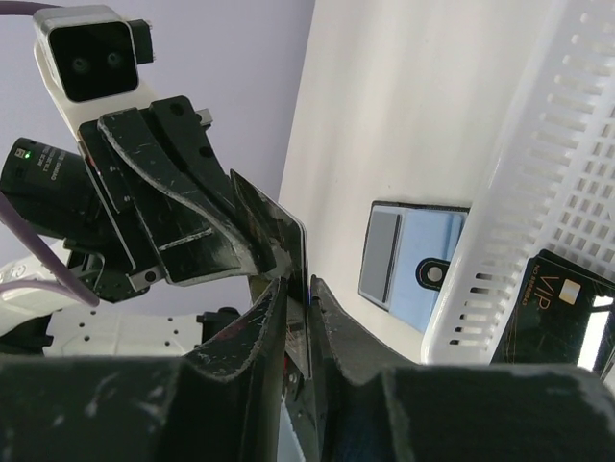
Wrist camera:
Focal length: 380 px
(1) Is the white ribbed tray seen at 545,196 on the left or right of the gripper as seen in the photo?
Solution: Looks like right.
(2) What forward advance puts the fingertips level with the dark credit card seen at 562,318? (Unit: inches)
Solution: Around 0.4 in forward.
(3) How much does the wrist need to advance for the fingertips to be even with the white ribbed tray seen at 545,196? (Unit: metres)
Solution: Still 0.078 m.
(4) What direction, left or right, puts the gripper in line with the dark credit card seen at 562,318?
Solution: Going by the photo, right.
